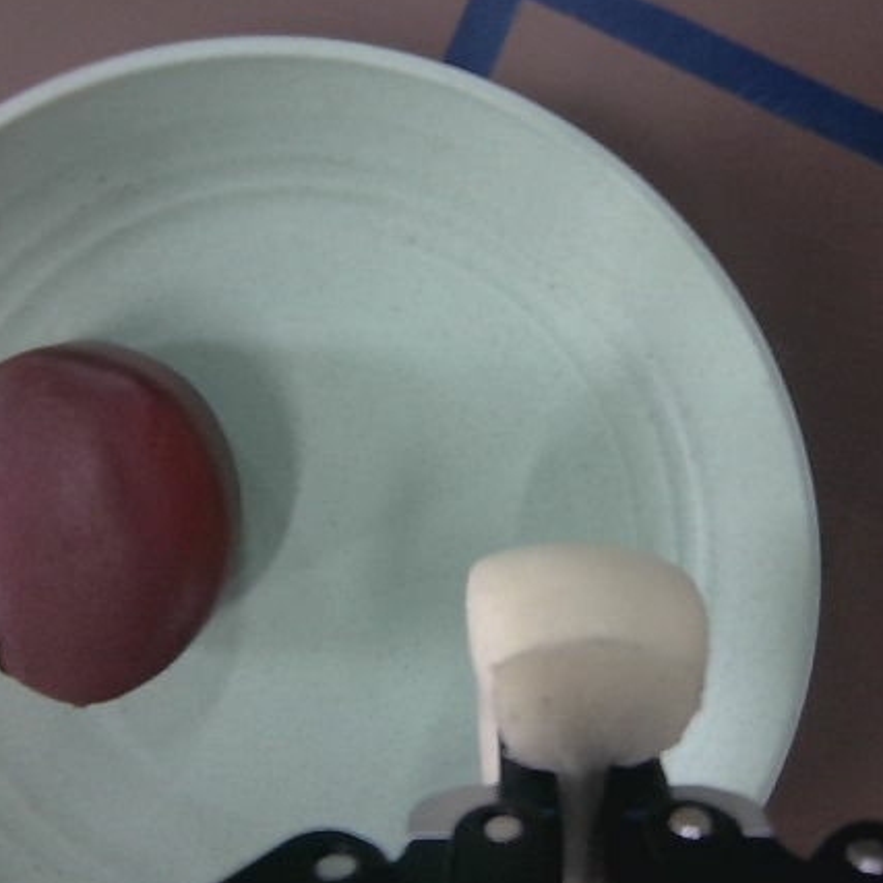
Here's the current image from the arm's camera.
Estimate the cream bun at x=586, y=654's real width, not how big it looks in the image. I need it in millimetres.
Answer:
36 millimetres
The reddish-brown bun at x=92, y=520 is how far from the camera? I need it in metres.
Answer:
0.171 metres
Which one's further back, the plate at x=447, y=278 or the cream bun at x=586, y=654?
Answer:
the plate
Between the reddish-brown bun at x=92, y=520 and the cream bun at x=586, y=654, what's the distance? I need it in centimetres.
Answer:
9.2 centimetres
